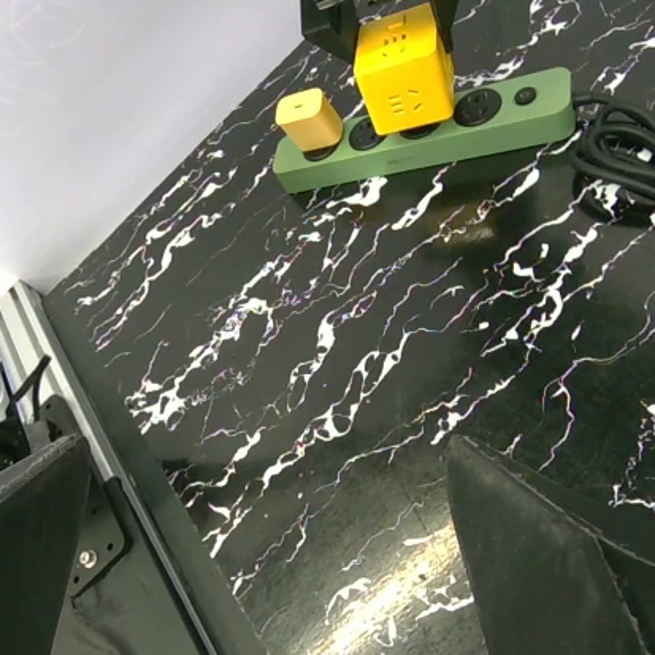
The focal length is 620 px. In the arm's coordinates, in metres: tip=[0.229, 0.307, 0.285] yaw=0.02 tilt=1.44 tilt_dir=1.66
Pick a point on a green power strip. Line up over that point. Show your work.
Green power strip: pixel (536, 114)
Going straight down, the gripper lands at: (497, 622)
Offset right in the image ≈ 0.101 m
Offset up in the image ≈ 0.330 m
Image right, in the arm's axes = (cos(yaw), sin(yaw)) = (cos(0.02), sin(0.02)) = (1.000, 0.020)
Image up, in the arm's axes = (-sin(yaw), cos(yaw)) = (-0.020, 1.000)
Move = offset right × image right + offset up × image up = 0.101 × (1.000, 0.020) + 0.330 × (-0.020, 1.000) = (0.094, 0.332) m
Target = tip + move = (0.229, 0.307) + (0.094, 0.332) = (0.323, 0.639) m
Length of the move = √(0.094² + 0.332²) = 0.345 m
Lined up to begin with (within 0.02 m)? 0.345 ≥ 0.02, so no
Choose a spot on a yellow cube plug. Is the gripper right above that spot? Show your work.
Yellow cube plug: pixel (402, 59)
Going straight down, the gripper lands at: (497, 622)
Offset right in the image ≈ 0.027 m, ignoring height (the point only appears left of the landing spot because of the viewpoint)
Offset up in the image ≈ 0.345 m
Image right, in the arm's axes = (cos(yaw), sin(yaw)) = (cos(0.02), sin(0.02)) = (1.000, 0.020)
Image up, in the arm's axes = (-sin(yaw), cos(yaw)) = (-0.020, 1.000)
Move = offset right × image right + offset up × image up = 0.027 × (1.000, 0.020) + 0.345 × (-0.020, 1.000) = (0.020, 0.346) m
Target = tip + move = (0.229, 0.307) + (0.020, 0.346) = (0.249, 0.653) m
Length of the move = √(0.020² + 0.346²) = 0.347 m
Lined up (within 0.02 m)? 0.347 ≥ 0.02, so no
